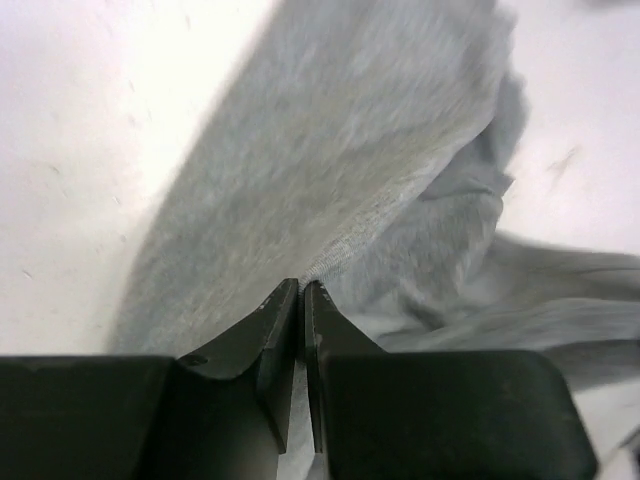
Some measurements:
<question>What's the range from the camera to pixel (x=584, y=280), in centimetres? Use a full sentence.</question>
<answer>The estimated depth of pixel (x=584, y=280) from the camera is 29.0 centimetres.</answer>
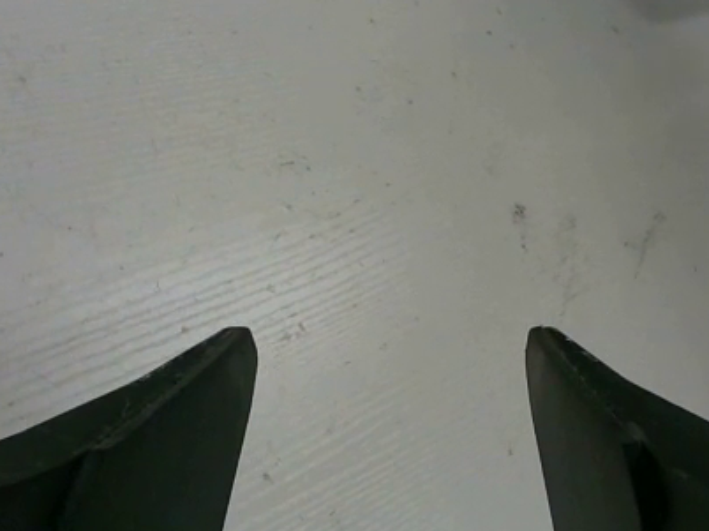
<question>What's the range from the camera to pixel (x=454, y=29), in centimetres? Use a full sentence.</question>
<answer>The estimated depth of pixel (x=454, y=29) from the camera is 36.2 centimetres.</answer>
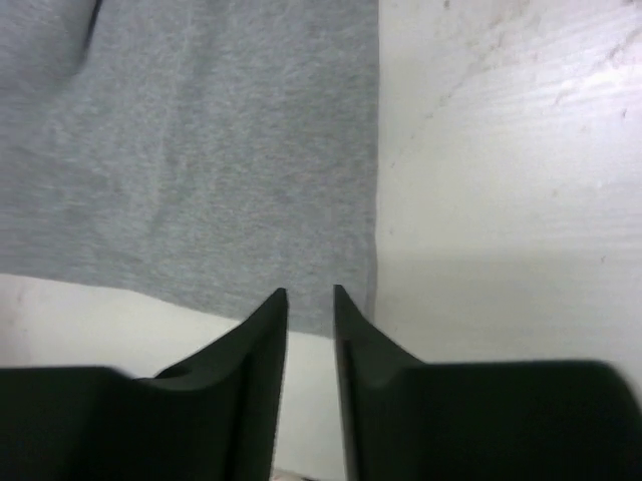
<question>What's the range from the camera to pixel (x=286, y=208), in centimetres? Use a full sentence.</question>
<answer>The estimated depth of pixel (x=286, y=208) from the camera is 23.0 centimetres.</answer>
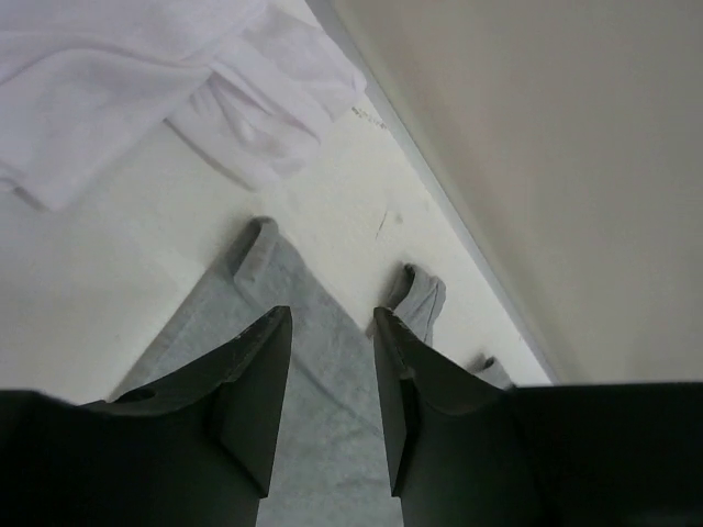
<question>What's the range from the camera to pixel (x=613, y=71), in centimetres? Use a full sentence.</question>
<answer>The estimated depth of pixel (x=613, y=71) from the camera is 24.8 centimetres.</answer>
